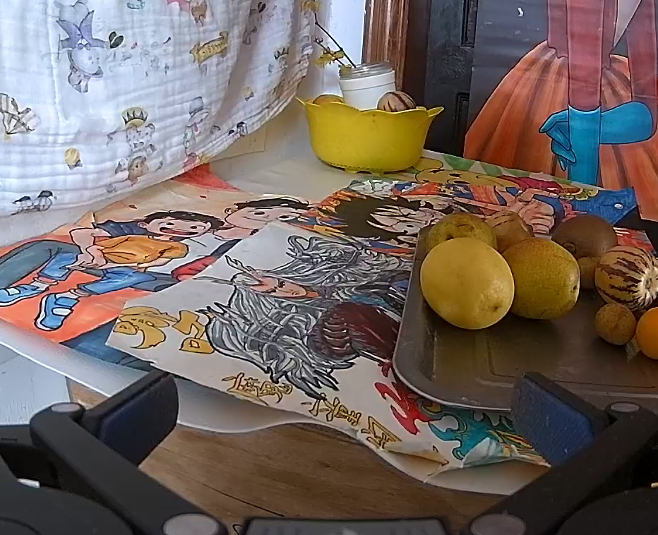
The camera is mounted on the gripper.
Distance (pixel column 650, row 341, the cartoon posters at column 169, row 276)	31.3 cm.
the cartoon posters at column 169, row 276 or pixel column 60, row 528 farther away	The cartoon posters at column 169, row 276.
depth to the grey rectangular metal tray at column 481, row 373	26.3 cm.
